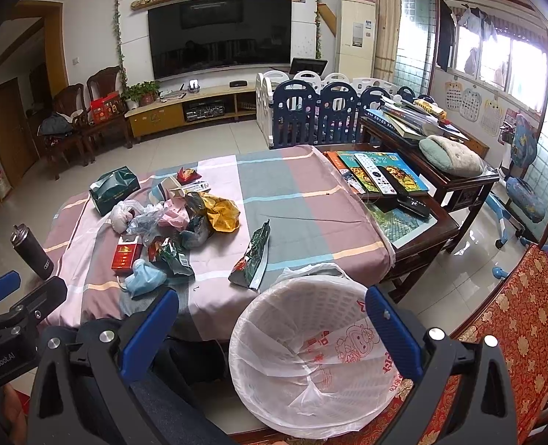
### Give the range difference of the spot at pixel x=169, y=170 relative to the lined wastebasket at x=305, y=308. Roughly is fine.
From the camera, the spot at pixel x=169, y=170 is more distant than the lined wastebasket at x=305, y=308 by 11 in.

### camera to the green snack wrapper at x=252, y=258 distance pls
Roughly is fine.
In this image, the depth of the green snack wrapper at x=252, y=258 is roughly 16 in.

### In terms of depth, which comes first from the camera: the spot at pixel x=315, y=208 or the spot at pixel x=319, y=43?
Between the spot at pixel x=315, y=208 and the spot at pixel x=319, y=43, the one more in the foreground is the spot at pixel x=315, y=208.

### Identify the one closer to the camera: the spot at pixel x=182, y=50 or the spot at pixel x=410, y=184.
For the spot at pixel x=182, y=50 versus the spot at pixel x=410, y=184, closer to the camera is the spot at pixel x=410, y=184.

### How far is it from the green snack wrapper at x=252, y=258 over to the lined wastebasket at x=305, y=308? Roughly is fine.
distance from the green snack wrapper at x=252, y=258 to the lined wastebasket at x=305, y=308 is roughly 6 in

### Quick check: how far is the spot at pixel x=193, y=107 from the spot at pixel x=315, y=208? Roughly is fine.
From the spot at pixel x=193, y=107 to the spot at pixel x=315, y=208 it is 88 in.

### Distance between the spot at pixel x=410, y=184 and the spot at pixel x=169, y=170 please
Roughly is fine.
The real-world distance between the spot at pixel x=410, y=184 and the spot at pixel x=169, y=170 is approximately 31 in.

